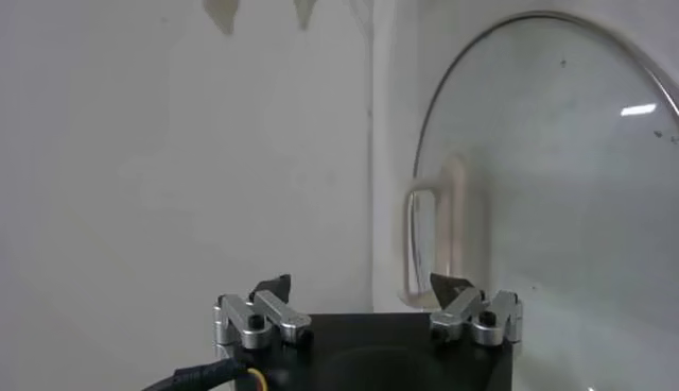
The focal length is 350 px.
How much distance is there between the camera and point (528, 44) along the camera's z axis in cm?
20.7

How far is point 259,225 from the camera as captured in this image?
593 mm

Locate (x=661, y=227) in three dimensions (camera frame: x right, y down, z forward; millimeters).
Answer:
(130, 12, 141)

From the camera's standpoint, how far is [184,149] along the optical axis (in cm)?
55.6

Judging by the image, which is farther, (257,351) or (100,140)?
(100,140)

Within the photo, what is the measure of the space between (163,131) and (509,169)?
513 millimetres

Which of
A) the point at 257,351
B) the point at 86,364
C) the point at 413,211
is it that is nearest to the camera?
the point at 257,351

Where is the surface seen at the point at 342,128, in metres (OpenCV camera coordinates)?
(-0.001, -0.119, 0.587)

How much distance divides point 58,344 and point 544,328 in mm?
725

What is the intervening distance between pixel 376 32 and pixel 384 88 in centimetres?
10.6

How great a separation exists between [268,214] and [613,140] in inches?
19.83

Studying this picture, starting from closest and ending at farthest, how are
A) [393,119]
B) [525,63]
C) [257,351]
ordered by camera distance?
[257,351]
[525,63]
[393,119]

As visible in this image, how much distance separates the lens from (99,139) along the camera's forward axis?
53.5 centimetres

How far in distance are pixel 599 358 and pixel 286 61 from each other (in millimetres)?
535

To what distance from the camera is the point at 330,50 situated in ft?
1.849

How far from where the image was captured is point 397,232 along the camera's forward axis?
469mm

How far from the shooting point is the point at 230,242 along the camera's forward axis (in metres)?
0.591

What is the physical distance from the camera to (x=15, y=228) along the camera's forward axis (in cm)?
53.9

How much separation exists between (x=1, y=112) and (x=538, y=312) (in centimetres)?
71.5

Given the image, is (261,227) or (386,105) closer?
(386,105)

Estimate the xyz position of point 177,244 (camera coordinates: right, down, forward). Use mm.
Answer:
(-276, 77, 579)

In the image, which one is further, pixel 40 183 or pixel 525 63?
pixel 40 183

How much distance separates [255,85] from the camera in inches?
21.87
